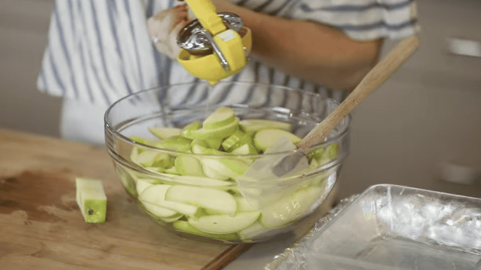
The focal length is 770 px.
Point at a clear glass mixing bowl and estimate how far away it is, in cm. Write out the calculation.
Position in the image: (209, 183)
Edges: (108, 150), (339, 172)
Size in pixels = sqrt((339 - 108)^2 + (172 - 150)^2) = 232 px
Actual size ≈ 25.1 cm
Depth = focal length * actual size / size in pixels = 770 * 25.1 / 232 = 83.3 cm
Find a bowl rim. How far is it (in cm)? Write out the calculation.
Position in the image: (210, 155)
Edges: (103, 119), (349, 128)
Size in pixels = sqrt((349 - 103)^2 + (128 - 119)^2) = 246 px
Actual size ≈ 27.0 cm
Depth = focal length * actual size / size in pixels = 770 * 27.0 / 246 = 84.5 cm
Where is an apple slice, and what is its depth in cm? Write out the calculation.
Position in the image: (225, 222)
Edges: (189, 223), (258, 217)
Size in pixels = sqrt((258 - 189)^2 + (223 - 217)^2) = 69 px
Actual size ≈ 7.2 cm
Depth = focal length * actual size / size in pixels = 770 * 7.2 / 69 = 80.3 cm
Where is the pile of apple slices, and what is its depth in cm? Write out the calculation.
Position in the image: (216, 177)
Edges: (127, 171), (320, 187)
Size in pixels = sqrt((320 - 127)^2 + (187 - 171)^2) = 194 px
Actual size ≈ 20.6 cm
Depth = focal length * actual size / size in pixels = 770 * 20.6 / 194 = 81.8 cm
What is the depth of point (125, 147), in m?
0.827
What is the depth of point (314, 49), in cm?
112.6
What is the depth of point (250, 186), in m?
0.789
